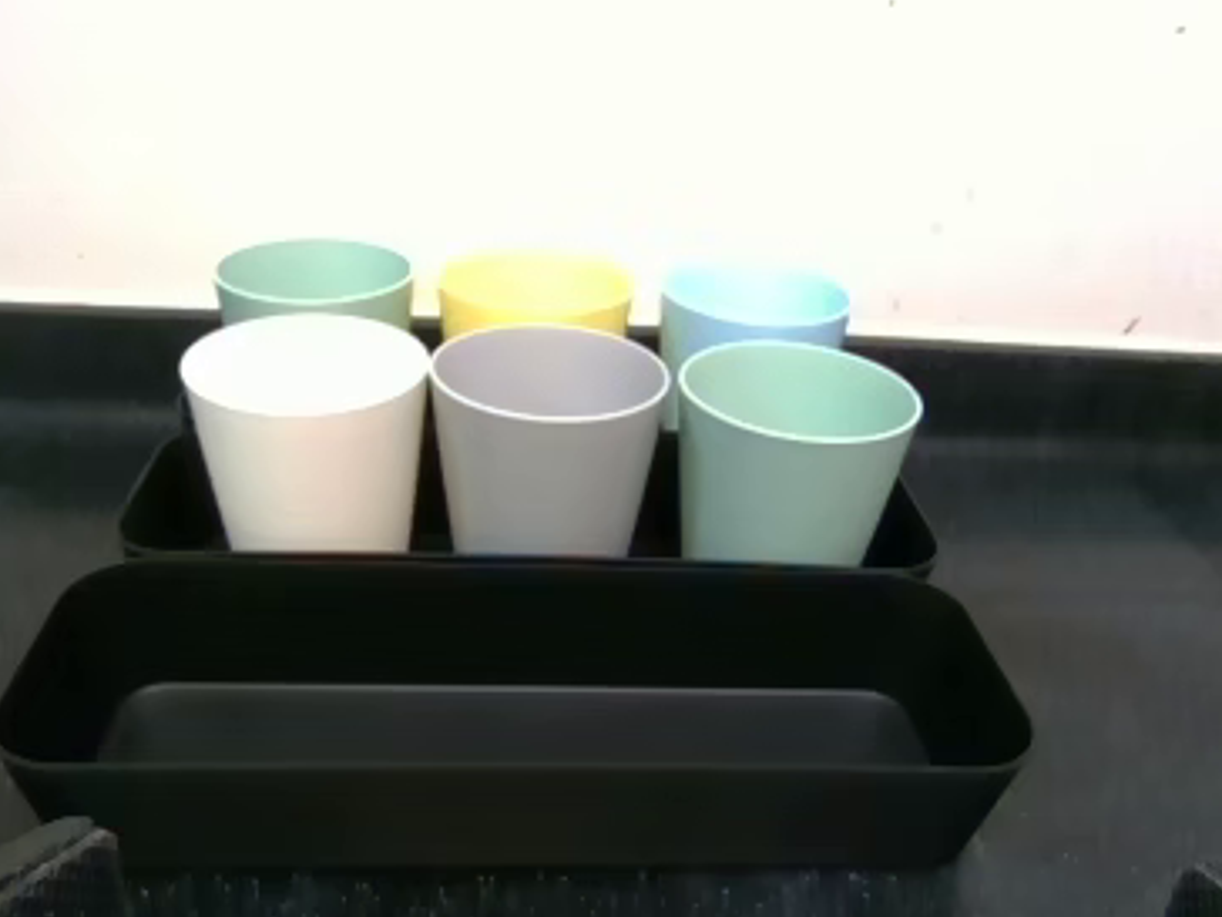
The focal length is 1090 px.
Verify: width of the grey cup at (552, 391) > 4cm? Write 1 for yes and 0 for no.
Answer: 1
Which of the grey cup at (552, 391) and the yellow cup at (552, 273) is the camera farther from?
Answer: yellow cup
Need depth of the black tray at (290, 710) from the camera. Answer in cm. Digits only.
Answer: 33.3
